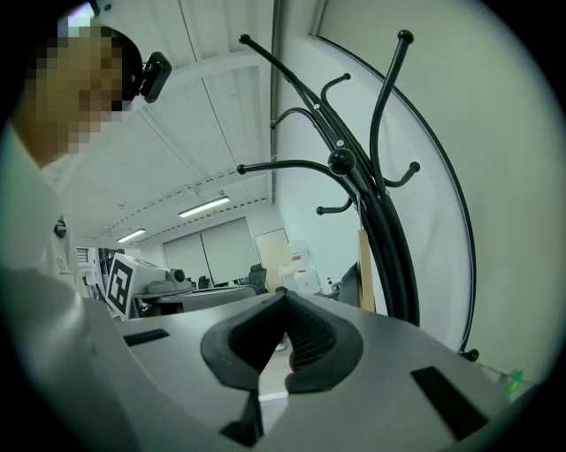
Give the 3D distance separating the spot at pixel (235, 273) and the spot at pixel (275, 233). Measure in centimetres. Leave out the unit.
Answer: 170.5
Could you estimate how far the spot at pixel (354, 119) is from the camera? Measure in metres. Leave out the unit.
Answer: 0.431
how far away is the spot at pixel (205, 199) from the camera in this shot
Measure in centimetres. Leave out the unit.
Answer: 266.6
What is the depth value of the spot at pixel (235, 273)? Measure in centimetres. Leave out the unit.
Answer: 375.7
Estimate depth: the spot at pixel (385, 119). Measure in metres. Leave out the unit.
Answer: 0.303
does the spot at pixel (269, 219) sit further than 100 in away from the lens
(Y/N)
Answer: Y
